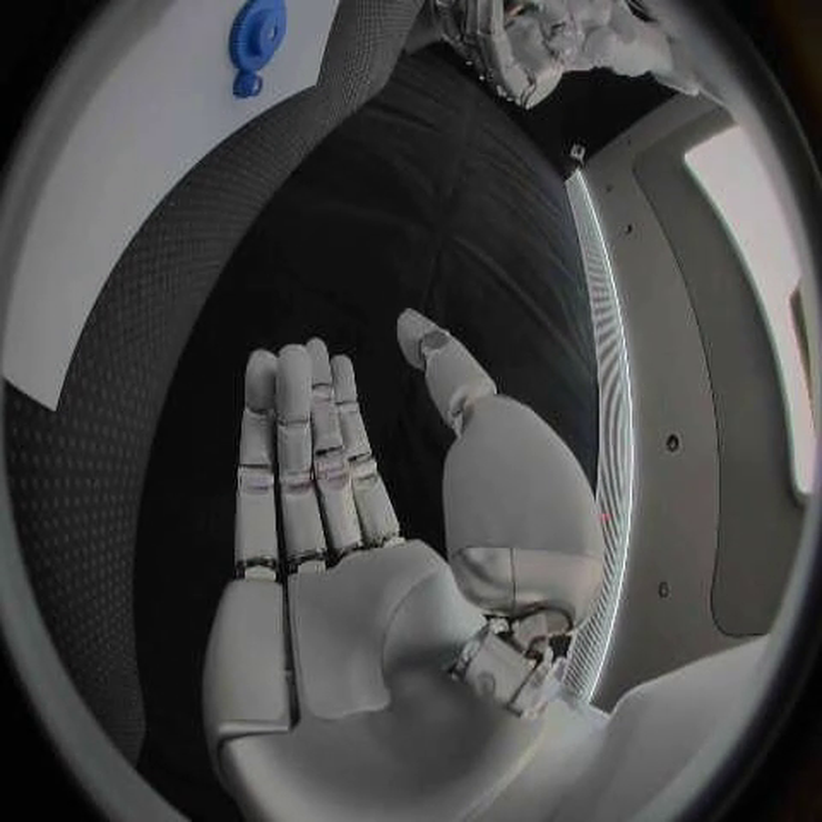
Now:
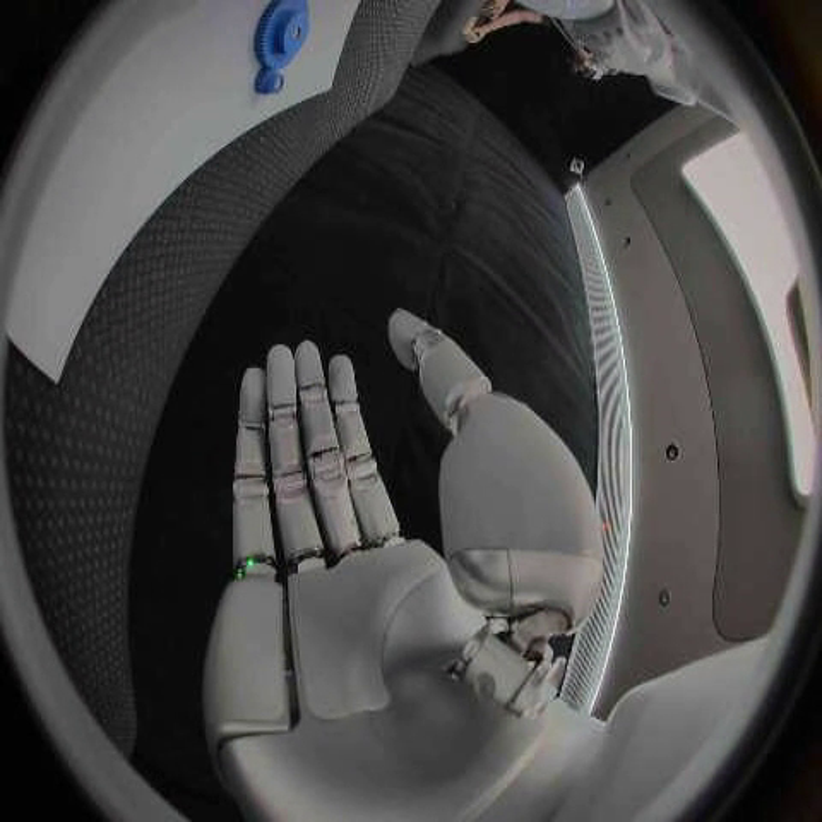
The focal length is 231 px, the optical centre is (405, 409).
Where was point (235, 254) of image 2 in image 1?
[224, 258]
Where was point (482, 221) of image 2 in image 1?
[481, 210]
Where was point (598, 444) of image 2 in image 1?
[599, 436]
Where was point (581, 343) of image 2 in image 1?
[583, 334]
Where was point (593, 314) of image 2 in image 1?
[595, 305]
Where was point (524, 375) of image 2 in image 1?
[525, 367]
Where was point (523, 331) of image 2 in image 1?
[523, 322]
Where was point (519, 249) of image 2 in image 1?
[520, 238]
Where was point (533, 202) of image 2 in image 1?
[533, 191]
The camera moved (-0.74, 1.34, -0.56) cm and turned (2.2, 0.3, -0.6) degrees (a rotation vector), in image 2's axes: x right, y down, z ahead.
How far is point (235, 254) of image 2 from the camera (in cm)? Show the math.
Same point in image 1: (224, 258)
Lens distortion: too large to triangulate
Depth by eye ≈ 21.1 cm
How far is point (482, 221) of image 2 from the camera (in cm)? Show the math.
Same point in image 1: (481, 210)
Lens distortion: too large to triangulate
Depth by eye ≈ 98.7 cm
